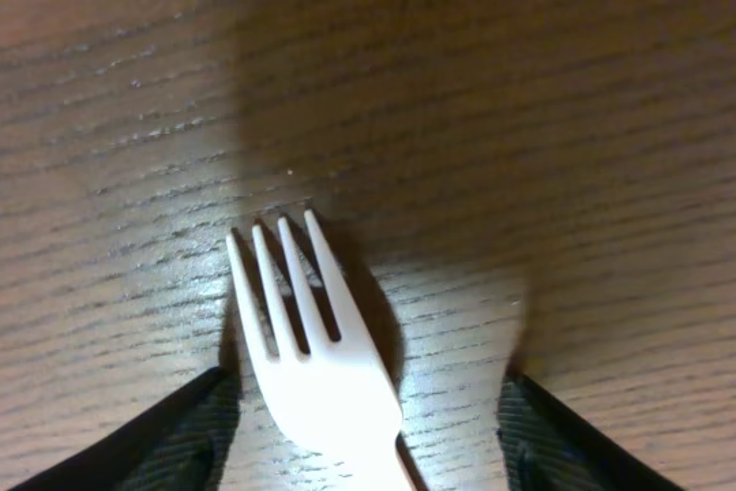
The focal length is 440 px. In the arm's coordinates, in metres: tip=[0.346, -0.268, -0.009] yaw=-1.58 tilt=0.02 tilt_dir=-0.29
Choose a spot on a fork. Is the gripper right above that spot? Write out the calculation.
Fork: at (329, 393)
Spot straight below the gripper: (364, 405)
Offset right in the picture ≈ -0.006 m
Offset up in the picture ≈ 0.009 m
Picture right, in the arm's axes = (cos(yaw), sin(yaw)) = (cos(-1.58), sin(-1.58)) = (-0.009, -1.000)
Picture up, in the arm's axes = (-sin(yaw), cos(yaw)) = (1.000, -0.009)
Move = offset right × picture right + offset up × picture up = -0.006 × (-0.009, -1.000) + 0.009 × (1.000, -0.009) = (0.009, 0.006) m
New position = tip + move = (0.346, -0.268) + (0.009, 0.006) = (0.355, -0.262) m
Distance to move = √(0.009² + 0.006²) = 0.011 m
Lined up (within 0.02 m)? 0.011 < 0.02, so yes
